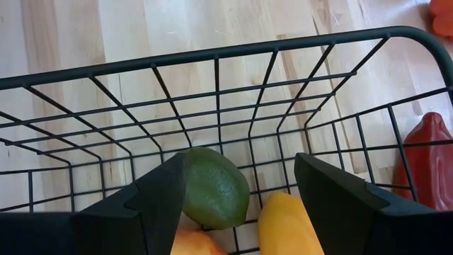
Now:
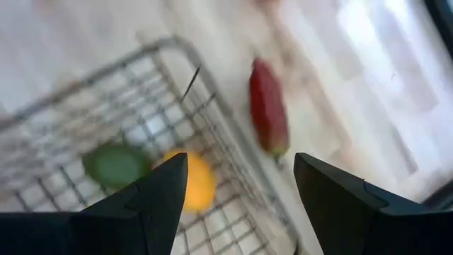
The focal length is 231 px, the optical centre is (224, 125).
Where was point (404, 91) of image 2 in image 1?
out of view
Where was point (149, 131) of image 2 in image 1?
[253, 156]
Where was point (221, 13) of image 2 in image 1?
[386, 47]
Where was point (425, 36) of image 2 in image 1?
out of view
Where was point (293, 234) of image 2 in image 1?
out of view
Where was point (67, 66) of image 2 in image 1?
[189, 45]
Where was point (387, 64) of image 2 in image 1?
out of view
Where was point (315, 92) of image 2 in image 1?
out of view
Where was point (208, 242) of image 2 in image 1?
out of view
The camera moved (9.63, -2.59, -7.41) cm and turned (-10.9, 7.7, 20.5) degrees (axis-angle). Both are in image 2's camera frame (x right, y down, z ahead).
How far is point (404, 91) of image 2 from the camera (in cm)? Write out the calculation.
Match in image 1: out of view, so can't triangulate
Depth by eye ≈ 35.0 cm
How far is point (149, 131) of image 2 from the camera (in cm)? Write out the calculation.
Match in image 1: (253, 156)
Lens distortion: small
Corrected for the turn = (253, 156) rotated by (10.9, -7.7, -20.5) degrees = (223, 106)
Disparity in x = 223 - 149 = 74 px
Pixels from centre = 223 - 224 = -1 px
Depth = (focal length * move right - pixels from centre * move ahead) / disparity = (231 * 9.63 - (-1) * (-7.41)) / 74 = (2224.53 - 7.41) / 74 = 2217.12 / 74 = 30.0 cm
